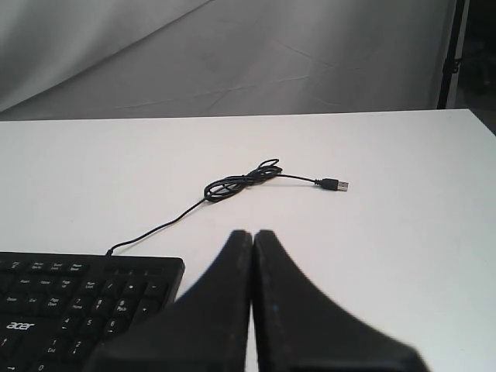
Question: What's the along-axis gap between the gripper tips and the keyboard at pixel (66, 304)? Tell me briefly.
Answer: 0.163 m along the approach axis.

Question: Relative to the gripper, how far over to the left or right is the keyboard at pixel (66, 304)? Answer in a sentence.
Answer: It's 0.150 m left.

